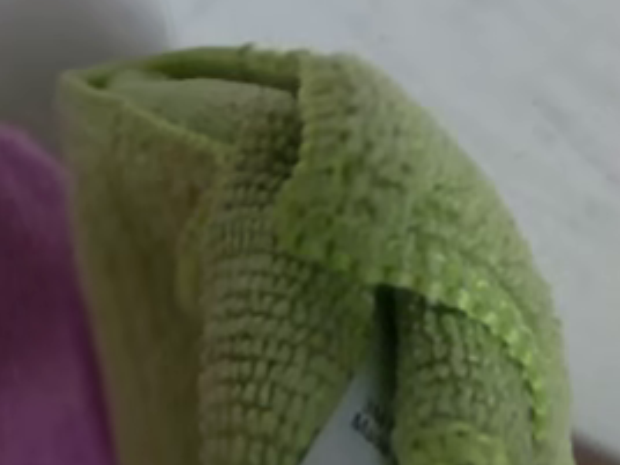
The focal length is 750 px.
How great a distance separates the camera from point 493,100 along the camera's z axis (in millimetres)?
282

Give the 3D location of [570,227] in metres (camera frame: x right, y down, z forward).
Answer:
(0.120, -0.002, 0.334)

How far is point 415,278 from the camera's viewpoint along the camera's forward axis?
0.07 m

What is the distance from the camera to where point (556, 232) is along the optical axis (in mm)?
338

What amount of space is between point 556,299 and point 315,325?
334 mm

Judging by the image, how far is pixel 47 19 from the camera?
28.5 cm

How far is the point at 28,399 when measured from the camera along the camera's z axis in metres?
0.19

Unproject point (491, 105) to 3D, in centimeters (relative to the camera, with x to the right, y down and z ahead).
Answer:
(7.0, -4.9, 28.4)

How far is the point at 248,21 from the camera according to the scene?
0.891 ft

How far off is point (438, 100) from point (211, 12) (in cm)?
8.7

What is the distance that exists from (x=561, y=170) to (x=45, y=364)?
209mm

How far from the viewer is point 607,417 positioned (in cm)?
48.2

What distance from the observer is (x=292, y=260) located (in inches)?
3.07

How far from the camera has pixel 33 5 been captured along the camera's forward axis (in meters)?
0.28

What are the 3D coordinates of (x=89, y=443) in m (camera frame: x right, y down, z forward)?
(-0.053, 0.052, 0.199)
